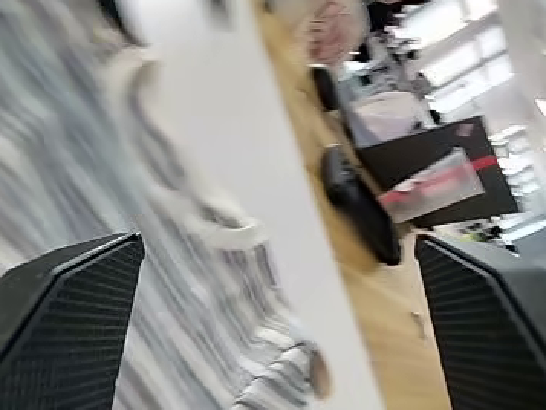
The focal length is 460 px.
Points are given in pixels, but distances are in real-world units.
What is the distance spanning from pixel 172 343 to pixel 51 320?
0.186 meters

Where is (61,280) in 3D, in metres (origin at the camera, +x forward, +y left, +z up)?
(0.071, 0.032, -0.012)

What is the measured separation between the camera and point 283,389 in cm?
30.4

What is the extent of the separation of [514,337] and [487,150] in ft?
2.823

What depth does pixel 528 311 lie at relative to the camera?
0.061m

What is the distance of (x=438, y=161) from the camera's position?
872 mm

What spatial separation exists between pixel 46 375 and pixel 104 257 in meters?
0.024

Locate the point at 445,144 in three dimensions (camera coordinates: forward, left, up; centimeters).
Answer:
(84.3, -31.6, 11.0)

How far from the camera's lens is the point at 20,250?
195 millimetres

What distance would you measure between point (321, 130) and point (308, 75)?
160 millimetres

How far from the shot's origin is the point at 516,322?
61 mm

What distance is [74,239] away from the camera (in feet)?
0.734

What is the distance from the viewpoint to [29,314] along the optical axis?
0.210 ft

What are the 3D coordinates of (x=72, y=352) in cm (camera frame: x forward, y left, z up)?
(7.3, 3.1, -2.3)

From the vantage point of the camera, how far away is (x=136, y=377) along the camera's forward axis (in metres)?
0.214

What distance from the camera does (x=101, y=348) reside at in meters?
0.084
